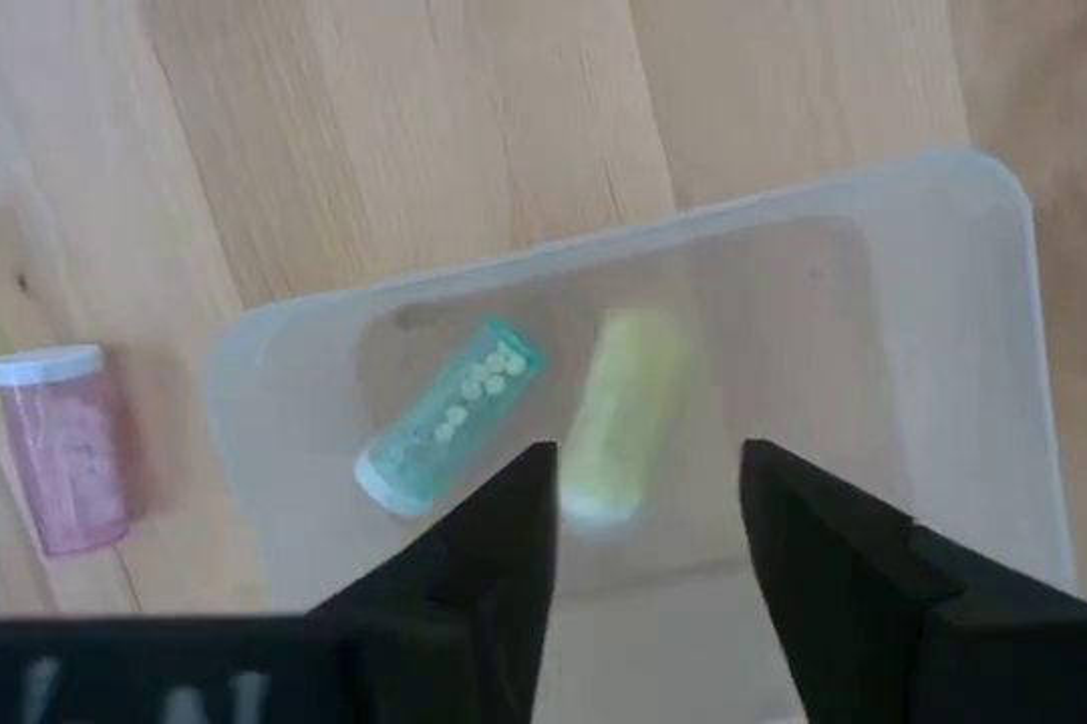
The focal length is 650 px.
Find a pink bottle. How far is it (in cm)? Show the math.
Pixel: (51, 383)
Edges: (41, 350), (91, 547)
Size in the image = sqrt((91 - 41)^2 + (547 - 350)^2) = 203 px
Physical size ≈ 6.4 cm
Distance = focal length * physical size / size in the image = 650 * 6.4 / 203 = 20.5 cm
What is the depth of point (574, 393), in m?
0.207
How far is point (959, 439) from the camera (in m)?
0.210
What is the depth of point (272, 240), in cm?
20.0
